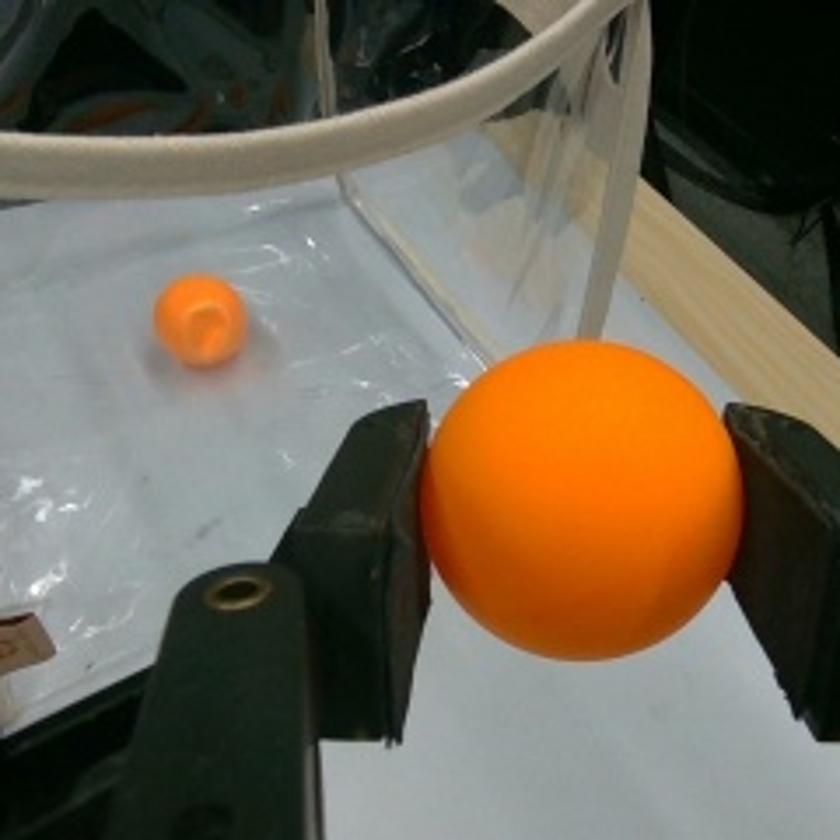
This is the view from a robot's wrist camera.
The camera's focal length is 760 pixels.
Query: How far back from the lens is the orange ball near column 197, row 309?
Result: 32.9 centimetres
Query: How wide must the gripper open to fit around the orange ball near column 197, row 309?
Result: 3.8 centimetres
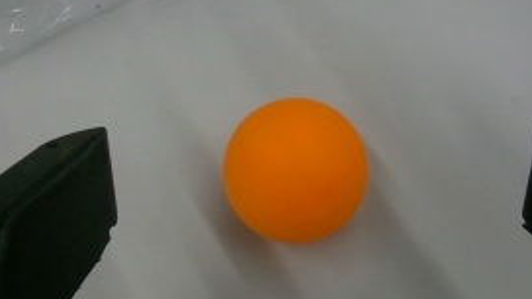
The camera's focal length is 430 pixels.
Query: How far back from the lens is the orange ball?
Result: 10.3 centimetres
